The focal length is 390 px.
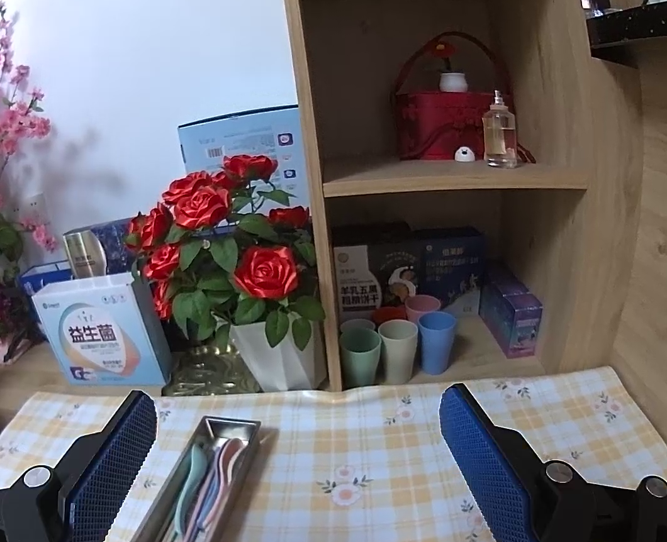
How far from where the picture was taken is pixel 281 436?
55.3 centimetres

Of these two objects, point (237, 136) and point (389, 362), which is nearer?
point (389, 362)

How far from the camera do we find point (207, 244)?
0.473 m

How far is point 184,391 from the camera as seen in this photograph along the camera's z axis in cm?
70.5

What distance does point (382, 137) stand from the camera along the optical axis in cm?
82.2

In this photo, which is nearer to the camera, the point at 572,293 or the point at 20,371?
the point at 572,293

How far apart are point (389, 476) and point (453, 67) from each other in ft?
2.470

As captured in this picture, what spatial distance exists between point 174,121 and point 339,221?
0.450 m

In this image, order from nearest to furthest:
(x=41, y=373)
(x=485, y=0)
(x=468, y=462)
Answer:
(x=468, y=462), (x=485, y=0), (x=41, y=373)

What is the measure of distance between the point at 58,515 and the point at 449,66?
2.685ft

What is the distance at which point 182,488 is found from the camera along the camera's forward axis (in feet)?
1.439

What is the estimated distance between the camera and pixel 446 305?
871 mm

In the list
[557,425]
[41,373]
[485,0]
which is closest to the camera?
[557,425]

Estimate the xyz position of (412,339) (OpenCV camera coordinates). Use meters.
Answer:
(0.136, 0.115, 0.651)

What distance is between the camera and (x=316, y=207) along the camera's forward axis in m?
0.506

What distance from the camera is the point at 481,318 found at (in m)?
0.873

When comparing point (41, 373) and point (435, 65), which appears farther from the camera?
point (41, 373)

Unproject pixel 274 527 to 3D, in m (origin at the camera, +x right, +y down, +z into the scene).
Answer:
(-0.065, 0.314, 0.397)

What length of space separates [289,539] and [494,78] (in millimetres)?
893

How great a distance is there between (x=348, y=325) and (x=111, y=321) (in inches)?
18.21

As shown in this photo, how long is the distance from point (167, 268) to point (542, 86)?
2.220ft

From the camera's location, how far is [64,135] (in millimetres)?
796

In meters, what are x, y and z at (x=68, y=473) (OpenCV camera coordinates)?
(-0.060, 0.046, 0.065)
